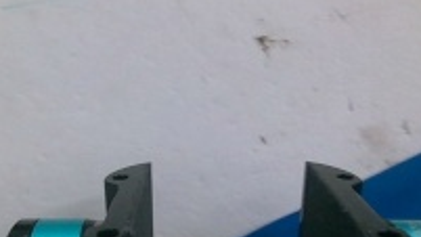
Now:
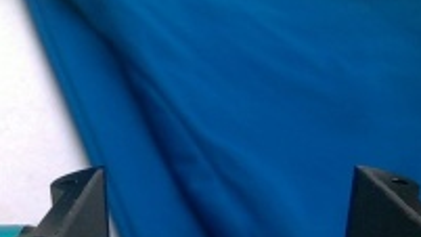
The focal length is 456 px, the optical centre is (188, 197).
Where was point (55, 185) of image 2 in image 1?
on the gripper
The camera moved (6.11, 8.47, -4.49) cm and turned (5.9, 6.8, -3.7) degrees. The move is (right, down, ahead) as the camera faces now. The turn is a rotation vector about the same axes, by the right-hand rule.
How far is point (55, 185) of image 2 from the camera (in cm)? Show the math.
In image 1: it moves with the camera, so can't triangulate
Depth ~ 9.6 cm
